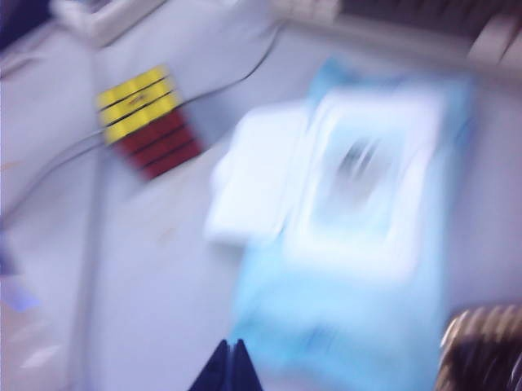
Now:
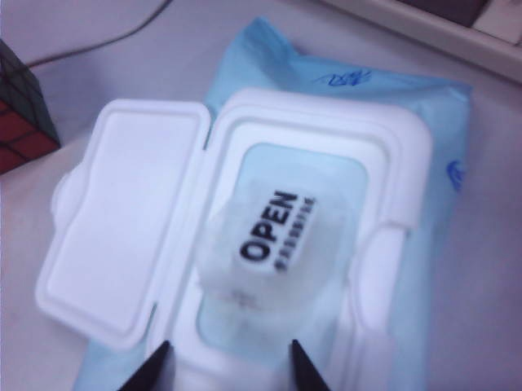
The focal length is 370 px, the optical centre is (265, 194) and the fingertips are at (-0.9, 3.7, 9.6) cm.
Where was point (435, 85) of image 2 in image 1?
[448, 83]
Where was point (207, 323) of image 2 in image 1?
[318, 216]
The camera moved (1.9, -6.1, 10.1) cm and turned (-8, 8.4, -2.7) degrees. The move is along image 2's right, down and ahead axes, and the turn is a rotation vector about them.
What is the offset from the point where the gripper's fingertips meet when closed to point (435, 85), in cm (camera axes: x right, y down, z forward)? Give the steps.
Match in image 1: (448, 83)
Lens distortion: small
With the camera's turn undone = (448, 83) rotated by (8, -8.4, 2.7) degrees = (398, 40)
Parallax in y = 40 - 85 = -45 px
Pixels from centre = 40 - 194 = -154 px
Depth = (focal length * move down - pixels from centre * move ahead) / parallax = (370 * (-6.1) - (-154) * 10.1) / (-45) = (-2257 - (-1555.4)) / (-45) = -701.6 / (-45) = 15.6 cm
Right of the camera = (x - centre x) * depth / focal length = (435 - 265) * 15.6 / 370 = 7.2 cm
Down from the camera = (y - centre y) * depth / focal length = (85 - 194) * 15.6 / 370 = -4.6 cm
From the fingertips = (right, down, depth) - fingertips = (7.2, -4.6, 15.6) - (-0.9, 3.7, 9.6) = (8.1, -8.3, 6.0) cm
Is that point where the fingertips would close? no
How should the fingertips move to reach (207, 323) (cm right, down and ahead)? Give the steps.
Match in image 1: (318, 216)
Lens distortion: small
With the camera's turn undone = (318, 216) rotated by (8, -8.4, 2.7) degrees = (263, 165)
Parallax in y = 165 - 323 = -158 px
Pixels from centre = 165 - 194 = -29 px
Depth = (focal length * move down - pixels from centre * move ahead) / parallax = (370 * (-6.1) - (-29) * 10.1) / (-158) = (-2257 - (-292.9)) / (-158) = -1964.1 / (-158) = 12.4 cm
Right of the camera = (x - centre x) * depth / focal length = (207 - 265) * 12.4 / 370 = -1.9 cm
Down from the camera = (y - centre y) * depth / focal length = (323 - 194) * 12.4 / 370 = 4.3 cm
From the fingertips = (right, down, depth) - fingertips = (-1.9, 4.3, 12.4) - (-0.9, 3.7, 9.6) = (-1.0, 0.6, 2.8) cm
Is that point where the fingertips would close? no
